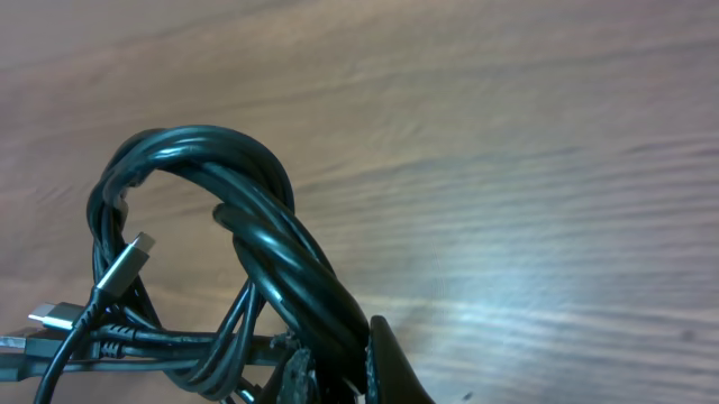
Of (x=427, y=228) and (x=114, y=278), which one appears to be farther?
(x=427, y=228)

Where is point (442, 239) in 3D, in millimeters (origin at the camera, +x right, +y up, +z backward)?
(66, -30, -283)

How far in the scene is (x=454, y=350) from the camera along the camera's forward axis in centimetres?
24.9

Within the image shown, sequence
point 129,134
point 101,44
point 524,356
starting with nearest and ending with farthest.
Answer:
point 524,356 < point 129,134 < point 101,44

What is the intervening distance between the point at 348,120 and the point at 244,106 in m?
0.14

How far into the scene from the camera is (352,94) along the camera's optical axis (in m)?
0.37

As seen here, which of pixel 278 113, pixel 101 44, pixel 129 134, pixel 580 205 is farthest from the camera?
pixel 101 44

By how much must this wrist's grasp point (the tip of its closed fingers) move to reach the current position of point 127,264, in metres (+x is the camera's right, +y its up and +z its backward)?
(-0.095, 0.008, -0.055)

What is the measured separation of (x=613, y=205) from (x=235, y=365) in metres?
0.26

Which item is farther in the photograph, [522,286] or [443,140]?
[443,140]

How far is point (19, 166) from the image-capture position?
52.5 cm

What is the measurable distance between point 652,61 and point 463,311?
0.25 m

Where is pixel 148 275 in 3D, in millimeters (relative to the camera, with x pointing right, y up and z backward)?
(-208, -75, -362)

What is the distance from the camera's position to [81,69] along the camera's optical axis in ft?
1.92

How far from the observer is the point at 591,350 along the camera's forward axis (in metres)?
0.22

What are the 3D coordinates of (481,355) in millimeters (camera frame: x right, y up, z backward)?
(84, -104, -243)

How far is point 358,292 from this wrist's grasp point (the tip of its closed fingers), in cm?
19.6

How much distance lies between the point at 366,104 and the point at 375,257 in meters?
0.16

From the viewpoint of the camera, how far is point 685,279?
224 mm

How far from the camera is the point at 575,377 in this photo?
22.2cm

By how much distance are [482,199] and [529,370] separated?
123 millimetres

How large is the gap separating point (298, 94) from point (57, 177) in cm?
35.6

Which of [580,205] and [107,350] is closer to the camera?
[107,350]

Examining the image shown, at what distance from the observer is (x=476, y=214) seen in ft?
0.92

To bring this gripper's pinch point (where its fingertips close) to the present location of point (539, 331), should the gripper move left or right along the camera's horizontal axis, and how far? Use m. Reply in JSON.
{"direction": "right", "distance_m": 0.121}

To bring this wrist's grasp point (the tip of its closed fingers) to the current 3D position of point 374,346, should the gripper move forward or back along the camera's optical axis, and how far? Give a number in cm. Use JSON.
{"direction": "back", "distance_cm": 2.2}

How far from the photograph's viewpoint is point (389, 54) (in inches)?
14.93
